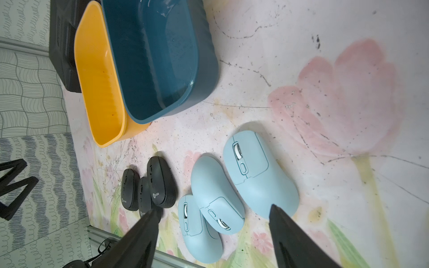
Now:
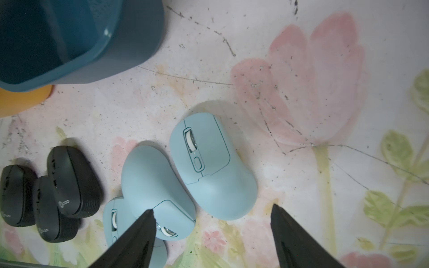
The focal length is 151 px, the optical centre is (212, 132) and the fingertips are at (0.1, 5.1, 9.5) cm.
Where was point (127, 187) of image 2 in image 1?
[194, 186]
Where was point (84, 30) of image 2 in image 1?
[170, 83]
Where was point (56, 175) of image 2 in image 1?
[152, 175]
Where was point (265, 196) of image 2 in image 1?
[308, 203]
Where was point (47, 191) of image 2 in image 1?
[146, 186]
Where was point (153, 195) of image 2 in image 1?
[211, 192]
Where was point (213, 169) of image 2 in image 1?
[255, 173]
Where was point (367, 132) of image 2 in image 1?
[415, 142]
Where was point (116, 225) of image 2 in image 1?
[186, 214]
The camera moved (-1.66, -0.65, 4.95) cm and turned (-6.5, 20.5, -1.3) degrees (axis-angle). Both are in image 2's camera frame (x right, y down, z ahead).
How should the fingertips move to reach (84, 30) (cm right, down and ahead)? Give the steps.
In image 1: (170, 83)
Lens distortion: small
Corrected for the turn = (170, 83) rotated by (6.5, -20.5, 1.3) degrees = (99, 49)
Shift in y = 49 - 30 = 19 px
Pixels from centre = 49 - 132 = -83 px
Depth = (focal length × move down - pixels from centre × move ahead) / shift = (151 × (-0.65) - (-83) × 4.95) / 19 = (-98.15 - (-410.85)) / 19 = 312.7 / 19 = 16.5 cm
Right of the camera ≈ -14.1 cm
Down from the camera ≈ -10.5 cm
Offset = (right, down, depth) - fingertips = (-14.1, -10.5, 16.5) - (0.1, 5.1, 9.5) = (-14.2, -15.6, 7.0) cm
Would the fingertips close on that exact spot? no
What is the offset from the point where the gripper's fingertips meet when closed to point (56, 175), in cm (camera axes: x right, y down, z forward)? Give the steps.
In image 1: (152, 175)
Lens distortion: small
Corrected for the turn = (152, 175) rotated by (6.5, -20.5, 1.3) degrees = (77, 163)
Shift in x = 77 - 56 = 21 px
Pixels from centre = 77 - 212 = -135 px
Depth = (focal length × move right - pixels from centre × move ahead) / shift = (151 × (-1.66) - (-135) × 4.95) / 21 = (-250.66 - (-668.25)) / 21 = 417.59 / 21 = 19.9 cm
Right of the camera ≈ -20.7 cm
Down from the camera ≈ 5.3 cm
Offset = (right, down, depth) - fingertips = (-20.7, 5.3, 19.9) - (0.1, 5.1, 9.5) = (-20.8, 0.2, 10.4) cm
Would the fingertips close on that exact spot? no
